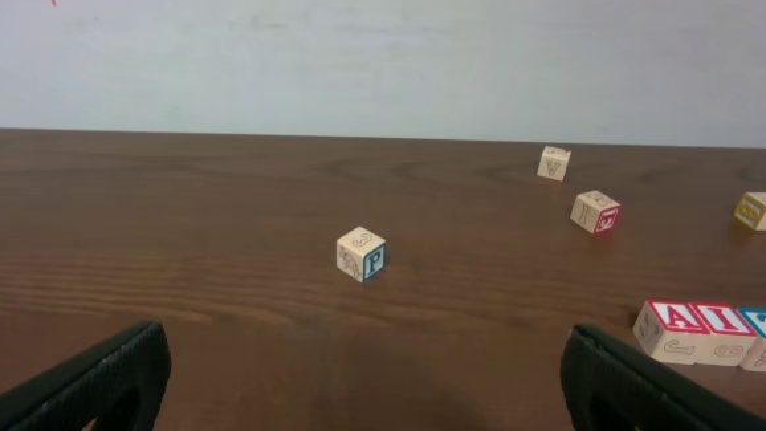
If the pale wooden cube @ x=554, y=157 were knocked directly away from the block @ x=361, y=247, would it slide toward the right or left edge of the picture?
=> Right
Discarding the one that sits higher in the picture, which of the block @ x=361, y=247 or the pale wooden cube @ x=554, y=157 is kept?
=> The block
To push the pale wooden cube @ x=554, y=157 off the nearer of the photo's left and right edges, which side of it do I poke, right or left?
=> Left
